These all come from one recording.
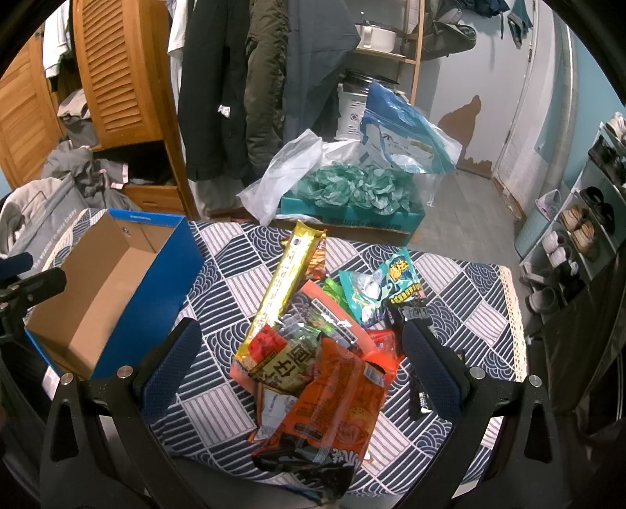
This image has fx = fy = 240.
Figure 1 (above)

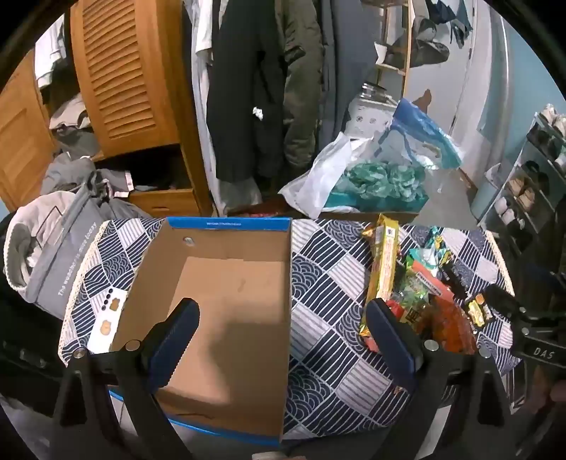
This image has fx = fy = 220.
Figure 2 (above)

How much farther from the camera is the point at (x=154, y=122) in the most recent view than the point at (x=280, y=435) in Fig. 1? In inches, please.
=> 14.9
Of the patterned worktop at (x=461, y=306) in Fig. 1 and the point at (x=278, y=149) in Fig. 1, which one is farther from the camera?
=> point at (x=278, y=149) in Fig. 1
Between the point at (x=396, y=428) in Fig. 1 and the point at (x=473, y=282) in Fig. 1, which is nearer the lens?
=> point at (x=396, y=428) in Fig. 1
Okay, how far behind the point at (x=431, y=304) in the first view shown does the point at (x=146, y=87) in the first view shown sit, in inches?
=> 4.6
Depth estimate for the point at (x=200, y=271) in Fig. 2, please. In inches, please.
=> 15.7
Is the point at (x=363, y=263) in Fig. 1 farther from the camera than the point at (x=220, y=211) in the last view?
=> no
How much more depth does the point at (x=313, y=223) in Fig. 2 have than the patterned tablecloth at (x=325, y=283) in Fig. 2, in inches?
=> 3.1
